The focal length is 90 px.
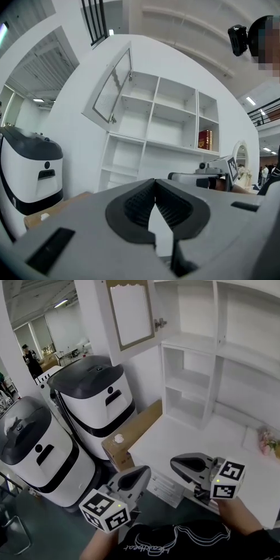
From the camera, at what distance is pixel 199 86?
97.7 cm

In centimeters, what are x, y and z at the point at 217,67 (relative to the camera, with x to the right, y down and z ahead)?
(406.2, -404.8, 264.3)

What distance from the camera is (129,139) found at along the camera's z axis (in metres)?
0.602

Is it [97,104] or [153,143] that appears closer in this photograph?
[97,104]

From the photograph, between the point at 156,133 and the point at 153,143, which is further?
the point at 156,133

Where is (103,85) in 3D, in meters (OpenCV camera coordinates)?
(-0.197, -0.276, 0.392)

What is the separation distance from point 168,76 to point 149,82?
43.3 cm

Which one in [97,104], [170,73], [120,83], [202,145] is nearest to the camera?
[97,104]

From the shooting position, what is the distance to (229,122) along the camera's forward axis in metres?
0.897

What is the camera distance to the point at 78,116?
0.888 m

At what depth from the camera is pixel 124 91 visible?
69.0cm

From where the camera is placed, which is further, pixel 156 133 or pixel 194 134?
pixel 156 133

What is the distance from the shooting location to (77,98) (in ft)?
3.040

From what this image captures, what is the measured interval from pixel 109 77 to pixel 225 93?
1.911 meters

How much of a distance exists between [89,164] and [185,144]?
0.965m

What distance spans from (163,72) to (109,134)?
3.720 ft

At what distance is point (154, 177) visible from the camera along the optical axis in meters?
0.777

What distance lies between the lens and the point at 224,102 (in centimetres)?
95.7

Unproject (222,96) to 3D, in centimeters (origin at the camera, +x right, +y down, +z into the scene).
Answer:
(139.2, -75.9, 97.6)

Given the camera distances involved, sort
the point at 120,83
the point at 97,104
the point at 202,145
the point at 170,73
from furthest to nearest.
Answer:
1. the point at 170,73
2. the point at 202,145
3. the point at 120,83
4. the point at 97,104

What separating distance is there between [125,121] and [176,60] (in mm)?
1452

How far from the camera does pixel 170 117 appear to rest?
2.659 ft

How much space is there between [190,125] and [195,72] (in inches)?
45.48
